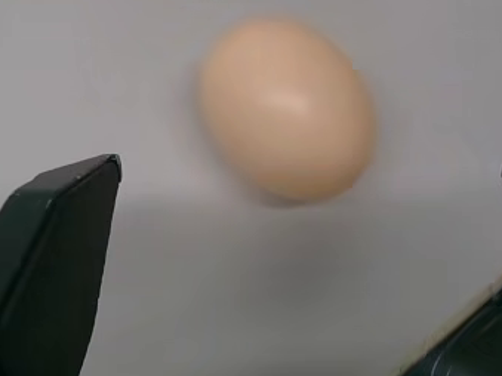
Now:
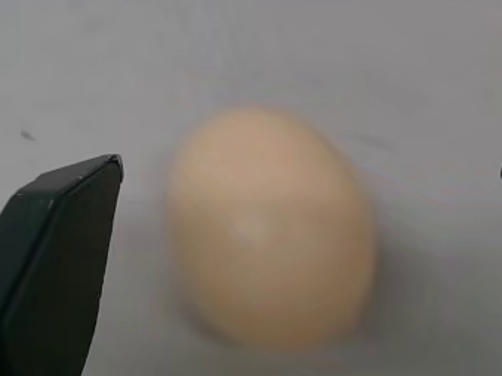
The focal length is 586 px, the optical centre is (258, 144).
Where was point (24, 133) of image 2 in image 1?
out of view
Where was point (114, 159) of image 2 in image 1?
on the gripper
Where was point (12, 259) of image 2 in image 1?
on the gripper
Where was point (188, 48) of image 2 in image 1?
out of view
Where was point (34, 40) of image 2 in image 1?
out of view
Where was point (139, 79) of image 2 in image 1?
out of view
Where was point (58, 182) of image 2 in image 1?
on the gripper
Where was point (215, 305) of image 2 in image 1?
out of view
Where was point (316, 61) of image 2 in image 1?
out of view
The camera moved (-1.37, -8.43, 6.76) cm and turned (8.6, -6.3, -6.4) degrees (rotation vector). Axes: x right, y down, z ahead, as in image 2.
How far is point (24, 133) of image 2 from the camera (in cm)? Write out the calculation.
Same point in image 1: out of view, so can't triangulate
Depth by eye: about 13.9 cm
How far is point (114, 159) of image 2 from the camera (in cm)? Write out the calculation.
Same point in image 1: it moves with the camera, so can't triangulate
Depth by eye: about 10.2 cm
